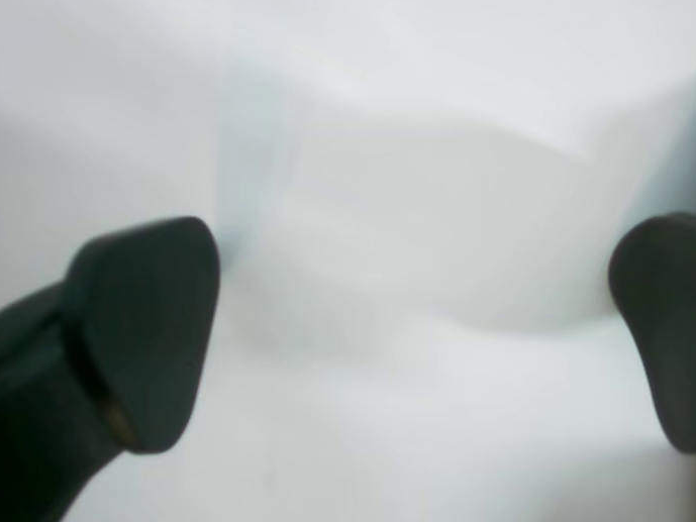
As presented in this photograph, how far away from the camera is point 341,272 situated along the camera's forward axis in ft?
0.390

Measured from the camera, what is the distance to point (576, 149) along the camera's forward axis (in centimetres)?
10.3

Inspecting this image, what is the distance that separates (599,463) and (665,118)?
0.258 ft

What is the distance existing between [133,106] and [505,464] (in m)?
0.111

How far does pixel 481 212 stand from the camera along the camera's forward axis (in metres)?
0.110

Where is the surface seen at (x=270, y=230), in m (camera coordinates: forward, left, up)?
(0.119, 0.016, 0.006)

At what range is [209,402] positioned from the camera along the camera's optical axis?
0.438 ft

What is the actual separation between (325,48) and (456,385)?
75 millimetres

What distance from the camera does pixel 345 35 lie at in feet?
0.349

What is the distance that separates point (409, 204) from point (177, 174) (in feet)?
0.156

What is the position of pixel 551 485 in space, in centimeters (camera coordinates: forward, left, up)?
(12.3, -4.8, -5.4)

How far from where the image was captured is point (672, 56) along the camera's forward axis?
0.095m

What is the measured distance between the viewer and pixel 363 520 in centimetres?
13.6

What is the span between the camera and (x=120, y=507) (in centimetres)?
14.6

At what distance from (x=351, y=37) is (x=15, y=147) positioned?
0.073 meters

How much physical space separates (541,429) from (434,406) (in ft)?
0.084

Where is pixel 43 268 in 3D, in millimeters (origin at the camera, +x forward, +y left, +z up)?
(132, 65, -2)

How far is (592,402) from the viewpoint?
0.116 meters
